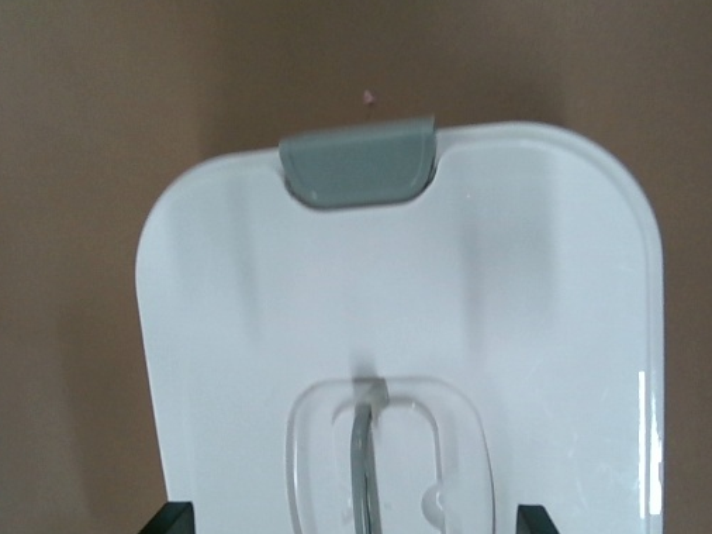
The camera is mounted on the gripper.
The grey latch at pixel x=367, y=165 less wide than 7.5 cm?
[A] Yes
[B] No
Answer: A
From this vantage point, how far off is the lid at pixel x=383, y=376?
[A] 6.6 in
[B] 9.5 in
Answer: B
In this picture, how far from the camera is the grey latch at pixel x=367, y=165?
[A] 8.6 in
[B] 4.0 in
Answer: A
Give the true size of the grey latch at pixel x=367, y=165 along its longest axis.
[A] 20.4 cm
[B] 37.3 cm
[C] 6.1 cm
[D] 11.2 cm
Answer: C
